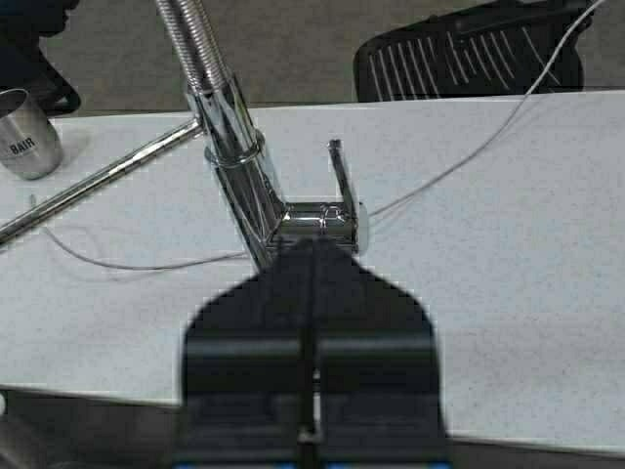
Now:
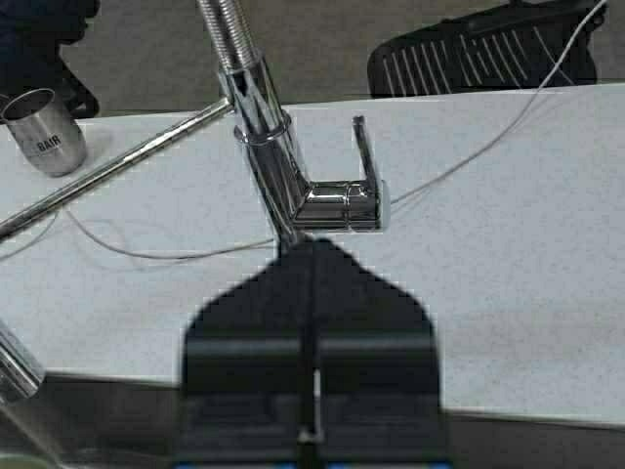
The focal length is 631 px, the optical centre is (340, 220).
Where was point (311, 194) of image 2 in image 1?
[286, 217]
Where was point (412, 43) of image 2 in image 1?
[399, 41]
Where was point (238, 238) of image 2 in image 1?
[216, 249]
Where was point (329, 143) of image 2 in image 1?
[311, 149]
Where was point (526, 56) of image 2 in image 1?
[514, 55]
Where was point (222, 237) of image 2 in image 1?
[199, 247]
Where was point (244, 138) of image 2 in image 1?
[215, 159]
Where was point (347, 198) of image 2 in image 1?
[323, 221]
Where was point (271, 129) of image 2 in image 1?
[244, 151]
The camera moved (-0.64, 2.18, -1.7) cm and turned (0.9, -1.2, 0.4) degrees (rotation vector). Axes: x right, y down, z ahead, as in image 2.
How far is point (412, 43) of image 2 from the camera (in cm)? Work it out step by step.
Same point in image 1: (399, 41)
Lens distortion: small
Corrected for the turn = (399, 41) rotated by (-0.9, 1.2, -0.4) degrees = (411, 51)
Disparity in y = 51 - 43 = 8 px, too small to triangulate
Depth by eye ≈ 151.1 cm
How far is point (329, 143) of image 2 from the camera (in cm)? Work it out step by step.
Same point in image 1: (311, 149)
Lens distortion: small
Corrected for the turn = (311, 149) rotated by (-0.9, 1.2, -0.4) degrees = (324, 159)
Disparity in y = 159 - 143 = 16 px
Pixels from centre = 159 - 220 = -61 px
Depth = (focal length × move down - pixels from centre × move ahead) / disparity = (631 × 2.18 - (-61) × (-1.7)) / 16 = (1375.58 - 103.7) / 16 = 1271.88 / 16 = 79.5 cm
